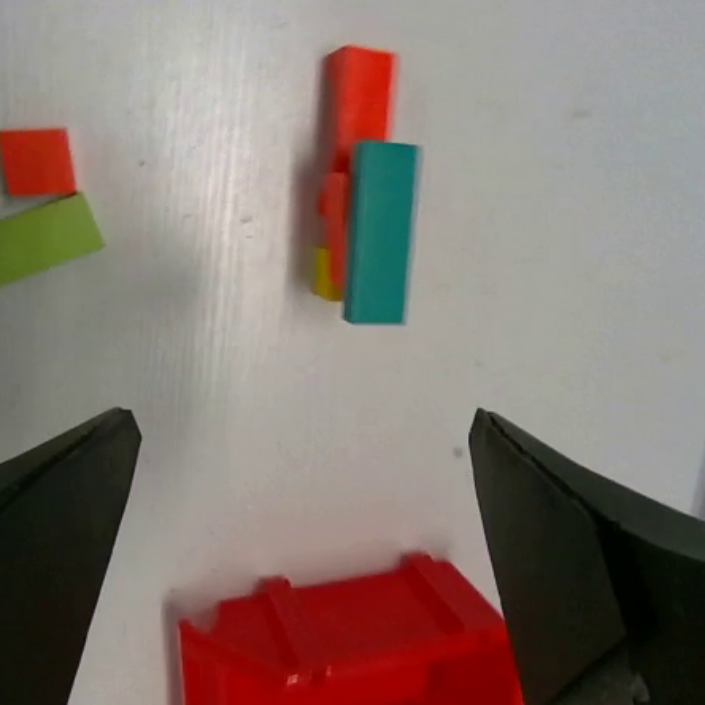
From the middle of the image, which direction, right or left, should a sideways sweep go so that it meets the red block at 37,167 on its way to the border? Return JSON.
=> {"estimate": "left"}
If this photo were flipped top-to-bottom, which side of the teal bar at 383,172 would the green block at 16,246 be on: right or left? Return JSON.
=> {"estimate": "left"}
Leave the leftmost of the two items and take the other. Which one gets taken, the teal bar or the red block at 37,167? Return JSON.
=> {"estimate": "the teal bar"}
